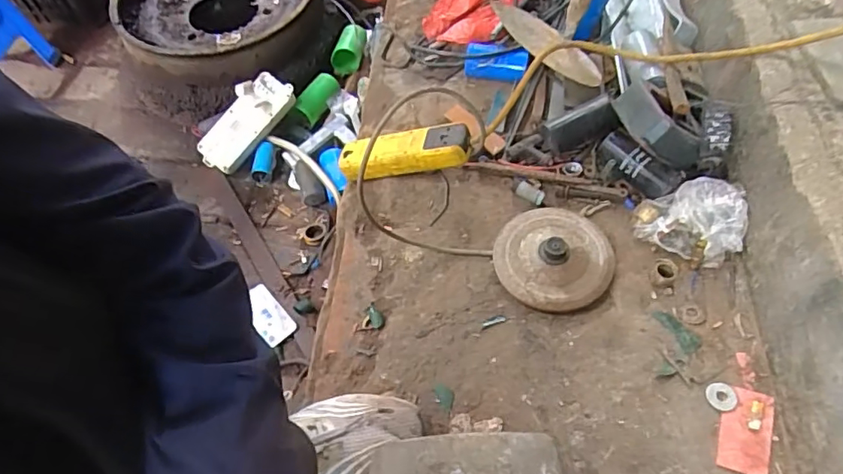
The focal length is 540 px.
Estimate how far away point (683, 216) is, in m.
0.63
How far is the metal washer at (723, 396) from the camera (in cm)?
58.4
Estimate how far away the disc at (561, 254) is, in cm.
67.1
